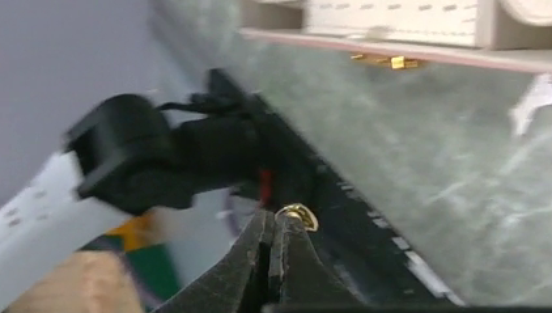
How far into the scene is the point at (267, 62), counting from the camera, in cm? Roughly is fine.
Roughly 48 cm
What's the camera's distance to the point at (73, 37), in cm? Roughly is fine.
Roughly 68 cm
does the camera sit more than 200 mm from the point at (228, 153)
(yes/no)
Yes
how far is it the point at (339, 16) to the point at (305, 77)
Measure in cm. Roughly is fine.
Roughly 19 cm
